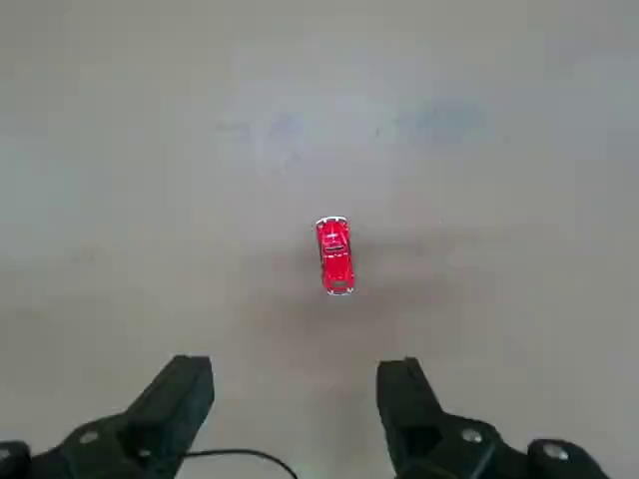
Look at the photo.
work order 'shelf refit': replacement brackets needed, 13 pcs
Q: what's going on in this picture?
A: a small red toy car sits on a plain, pale, slightly smudged surface, with two black gripper fingers reaching in from the bottom.
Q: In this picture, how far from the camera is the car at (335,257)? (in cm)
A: 53.6
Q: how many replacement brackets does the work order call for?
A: 13 pcs
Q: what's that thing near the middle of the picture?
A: a red toy car
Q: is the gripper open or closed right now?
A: it's open
